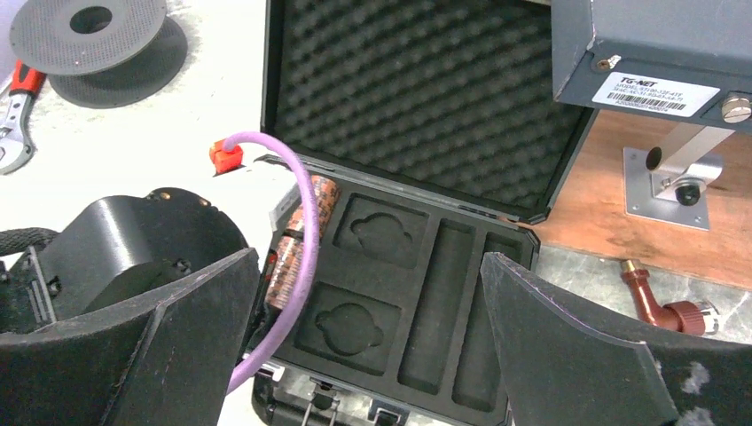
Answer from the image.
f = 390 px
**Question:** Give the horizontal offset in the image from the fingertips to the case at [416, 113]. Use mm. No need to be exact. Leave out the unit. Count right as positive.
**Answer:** 39

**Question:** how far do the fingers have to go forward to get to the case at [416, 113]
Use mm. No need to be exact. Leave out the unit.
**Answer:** 254

